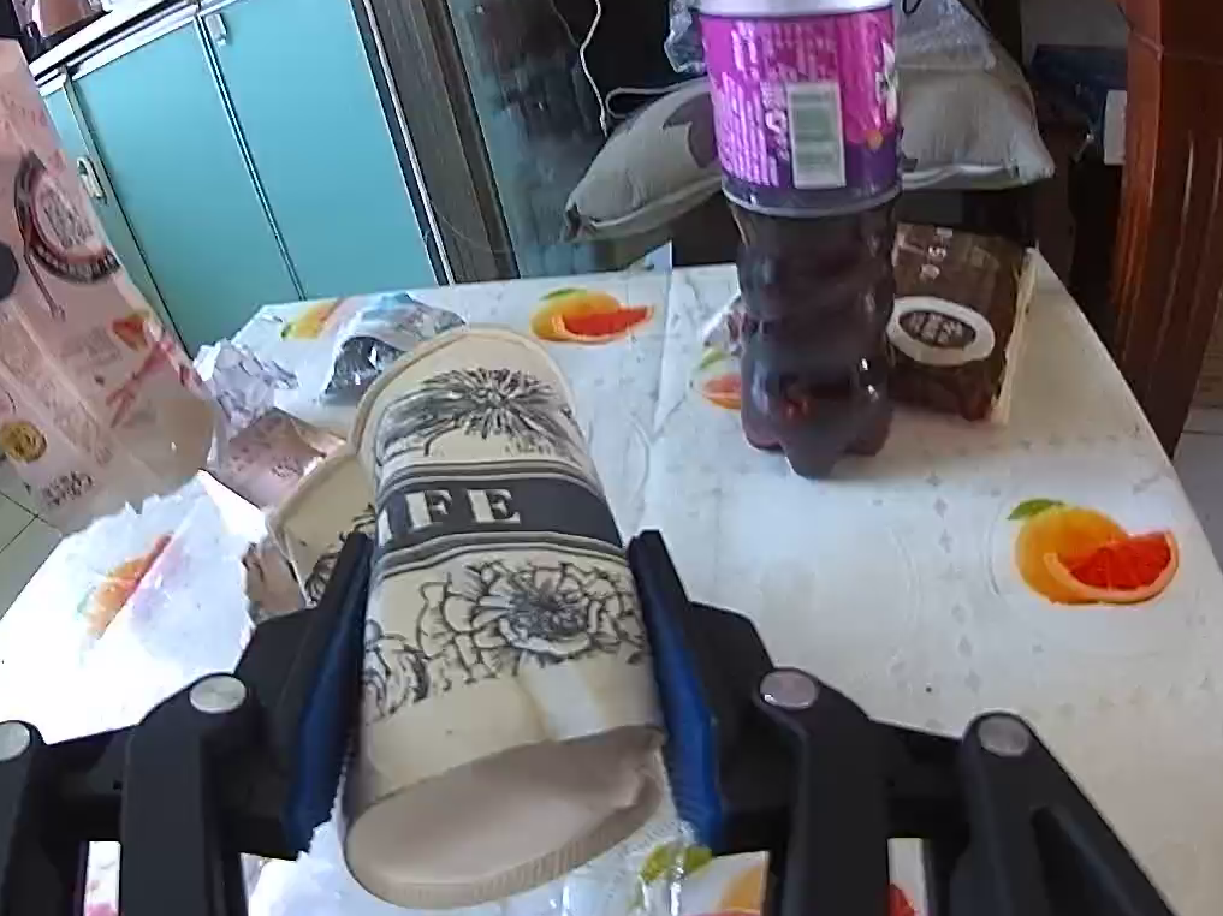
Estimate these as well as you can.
how wide would u say the paper cup at [506, 742] is For the paper cup at [506, 742], the width is 0.036 m.
Which of the purple label at [800, 90] and the paper cup at [506, 742] is the camera farther from? Between the purple label at [800, 90] and the paper cup at [506, 742], the one lying at greater depth is the purple label.
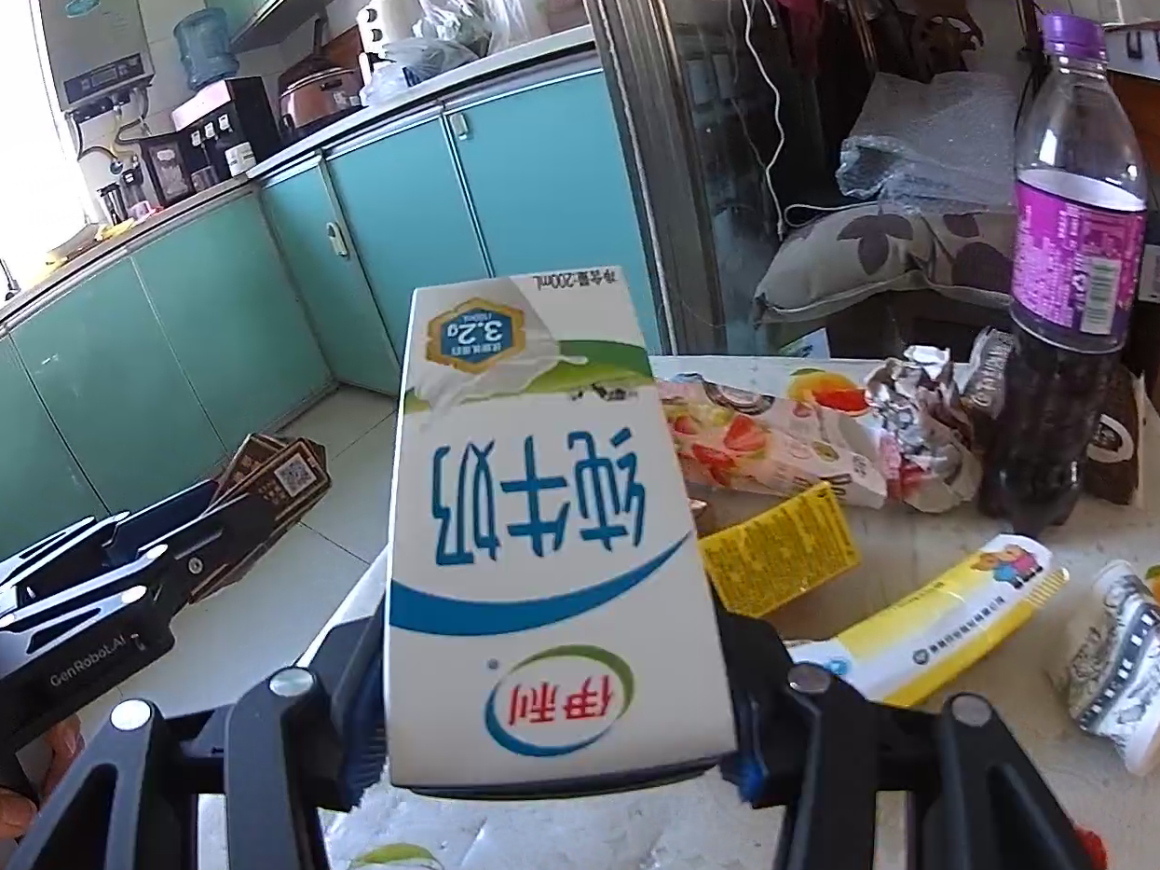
how wide would u say the white milk carton at [552, 645] is For the white milk carton at [552, 645], the width is 0.050 m.
Which of the white milk carton at [552, 645] and the foil wrapper at [930, 464] is the camera farther from? Between the white milk carton at [552, 645] and the foil wrapper at [930, 464], the one lying at greater depth is the foil wrapper.
